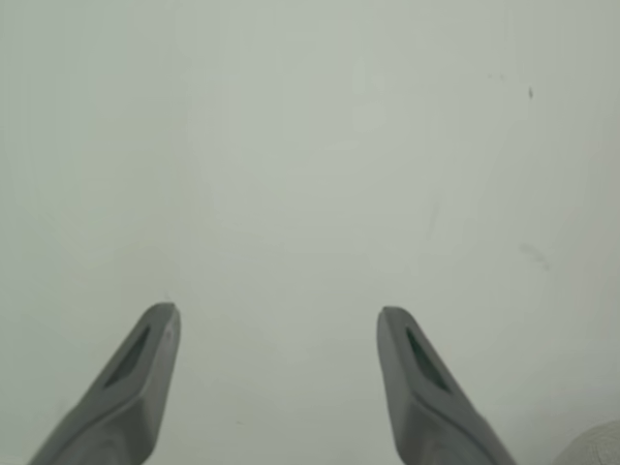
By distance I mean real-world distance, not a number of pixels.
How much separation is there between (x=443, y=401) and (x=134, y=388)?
0.170 ft

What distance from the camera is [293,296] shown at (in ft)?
1.948

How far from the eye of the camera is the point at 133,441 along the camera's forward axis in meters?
0.079

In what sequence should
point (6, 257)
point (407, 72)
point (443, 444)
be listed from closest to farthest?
point (443, 444), point (407, 72), point (6, 257)

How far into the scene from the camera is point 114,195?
23.85 inches

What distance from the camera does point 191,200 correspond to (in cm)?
58.9

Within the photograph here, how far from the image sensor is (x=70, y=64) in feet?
1.893

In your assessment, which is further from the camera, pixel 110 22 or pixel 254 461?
pixel 254 461

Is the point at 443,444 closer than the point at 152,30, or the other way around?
the point at 443,444

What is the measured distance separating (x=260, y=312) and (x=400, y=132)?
0.857 feet

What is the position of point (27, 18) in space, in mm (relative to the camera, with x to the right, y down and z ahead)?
(-322, -243, 574)

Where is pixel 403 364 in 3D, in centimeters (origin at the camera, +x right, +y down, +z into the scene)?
(1.7, 2.4, 9.0)

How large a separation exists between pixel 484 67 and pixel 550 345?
301 millimetres

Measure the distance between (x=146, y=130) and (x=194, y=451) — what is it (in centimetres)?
43.8

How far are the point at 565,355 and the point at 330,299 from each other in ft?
0.875

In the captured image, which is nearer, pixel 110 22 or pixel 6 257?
pixel 110 22

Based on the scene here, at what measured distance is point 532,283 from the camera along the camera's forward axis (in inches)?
21.27

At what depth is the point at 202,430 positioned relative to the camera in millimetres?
667

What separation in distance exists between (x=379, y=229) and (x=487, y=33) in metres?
0.212

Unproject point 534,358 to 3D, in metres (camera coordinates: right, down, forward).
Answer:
(0.248, 0.140, 0.558)

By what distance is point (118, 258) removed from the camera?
0.625 meters

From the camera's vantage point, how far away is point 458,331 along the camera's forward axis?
56.7cm

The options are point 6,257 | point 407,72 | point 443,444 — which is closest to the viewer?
point 443,444
